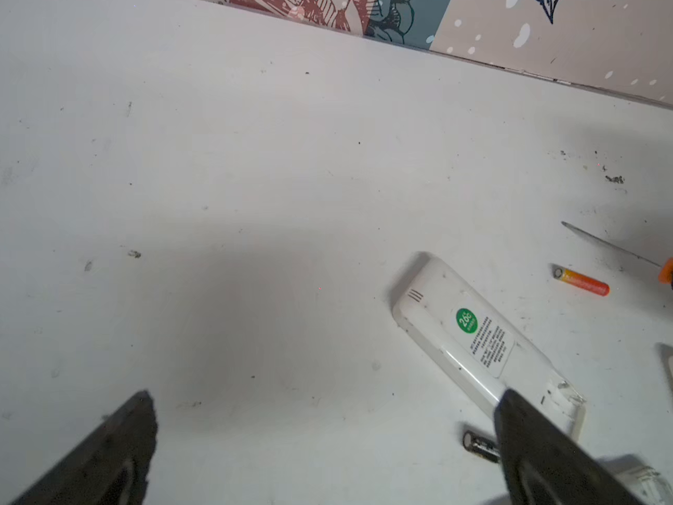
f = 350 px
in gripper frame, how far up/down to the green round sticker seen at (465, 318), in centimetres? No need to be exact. It's 7 centimetres down in the gripper's frame.
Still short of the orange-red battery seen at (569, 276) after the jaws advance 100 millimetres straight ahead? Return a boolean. true
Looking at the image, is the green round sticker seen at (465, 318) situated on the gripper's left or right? I'm going with right.
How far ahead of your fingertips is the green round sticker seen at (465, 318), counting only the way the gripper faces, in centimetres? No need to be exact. 11 centimetres ahead.
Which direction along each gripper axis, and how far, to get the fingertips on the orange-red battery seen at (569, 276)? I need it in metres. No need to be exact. Shift 0.20 metres to the right, 0.09 metres down and 0.16 metres forward.
